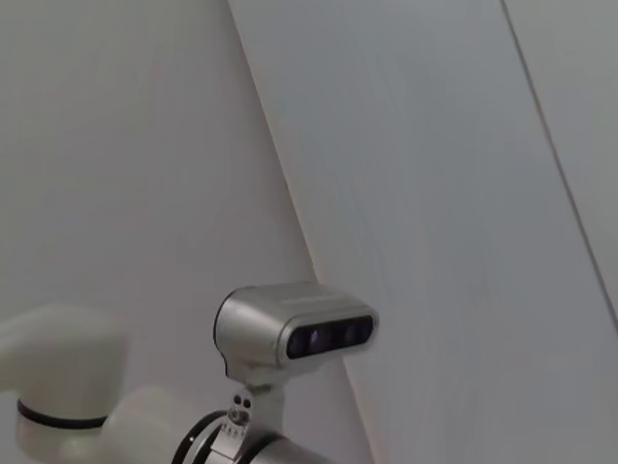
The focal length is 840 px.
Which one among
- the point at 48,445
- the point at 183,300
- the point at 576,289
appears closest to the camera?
the point at 48,445

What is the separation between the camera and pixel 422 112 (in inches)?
31.85

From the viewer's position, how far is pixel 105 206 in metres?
0.897

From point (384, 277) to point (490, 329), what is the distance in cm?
15.1

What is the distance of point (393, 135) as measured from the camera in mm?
845

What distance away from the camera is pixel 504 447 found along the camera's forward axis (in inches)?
32.12

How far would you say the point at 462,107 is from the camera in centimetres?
76.9

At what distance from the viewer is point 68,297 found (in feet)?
2.855

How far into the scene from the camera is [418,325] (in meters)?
0.885

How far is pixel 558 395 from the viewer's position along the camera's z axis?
74.7 centimetres

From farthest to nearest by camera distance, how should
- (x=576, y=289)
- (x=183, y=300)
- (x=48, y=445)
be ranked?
(x=183, y=300) > (x=576, y=289) > (x=48, y=445)

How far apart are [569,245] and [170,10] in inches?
19.50

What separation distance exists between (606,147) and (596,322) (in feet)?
0.488

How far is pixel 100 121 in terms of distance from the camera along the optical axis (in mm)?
899

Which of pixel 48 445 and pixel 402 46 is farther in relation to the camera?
pixel 402 46

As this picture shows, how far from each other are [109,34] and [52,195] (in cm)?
18.0

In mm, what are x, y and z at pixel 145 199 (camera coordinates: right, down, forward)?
(-176, -34, 916)

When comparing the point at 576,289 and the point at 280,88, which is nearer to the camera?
the point at 576,289

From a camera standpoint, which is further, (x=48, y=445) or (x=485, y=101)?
(x=485, y=101)

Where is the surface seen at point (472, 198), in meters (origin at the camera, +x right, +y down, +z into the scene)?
(0.152, -0.031, 0.781)

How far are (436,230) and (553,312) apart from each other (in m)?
0.147

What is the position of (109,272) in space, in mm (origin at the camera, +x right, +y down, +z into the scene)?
(-209, 42, 890)

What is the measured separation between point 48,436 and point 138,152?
0.444 m
